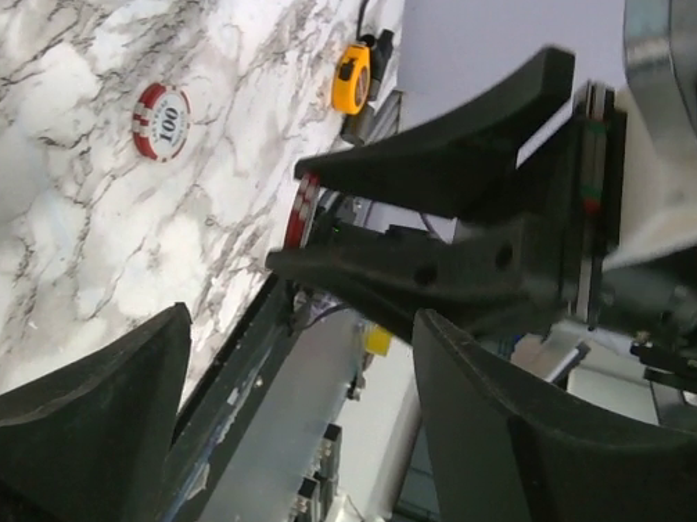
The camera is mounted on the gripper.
> i need the depth for pixel [457, 283]
Round it. Tell me briefly.
It's about 18 cm away.
> Could you estimate how far pixel [263, 395] is from the camera? Round it. Tell me briefly.
About 58 cm.
> If you stretched a string from pixel [324, 468] straight to pixel [457, 283], how long would it be? Round it. Tell me briefly.
Around 94 cm, point to point.
